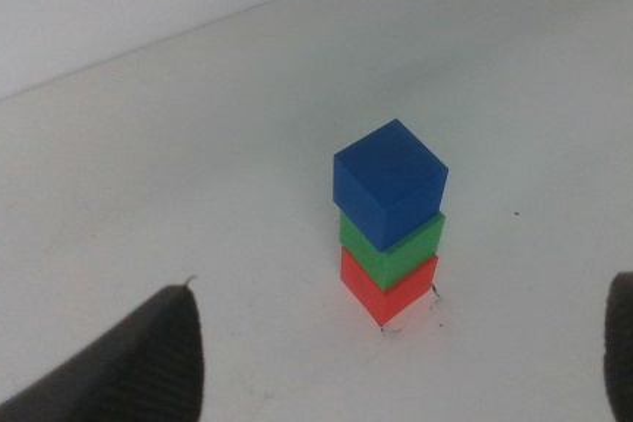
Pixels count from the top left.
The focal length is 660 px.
How wide is the blue cube @ 389,175, for grasping purposes? Tell me briefly.
Answer:
0.065 m, roughly.
